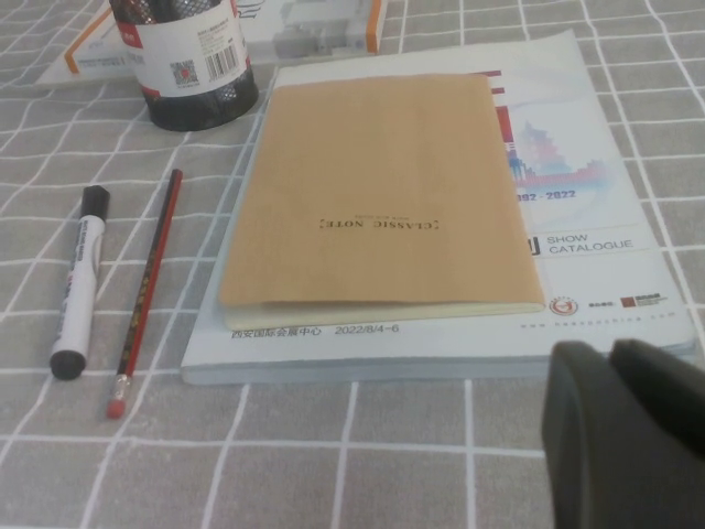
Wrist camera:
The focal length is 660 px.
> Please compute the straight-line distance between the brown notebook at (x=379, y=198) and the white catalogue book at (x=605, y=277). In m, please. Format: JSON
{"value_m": 0.114}
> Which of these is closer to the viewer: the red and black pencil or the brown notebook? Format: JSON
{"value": "red and black pencil"}
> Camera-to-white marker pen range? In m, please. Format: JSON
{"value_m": 0.309}
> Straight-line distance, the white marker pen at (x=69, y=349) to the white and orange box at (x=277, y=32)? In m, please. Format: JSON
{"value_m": 0.329}
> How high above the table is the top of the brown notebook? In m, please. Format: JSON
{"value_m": 0.030}
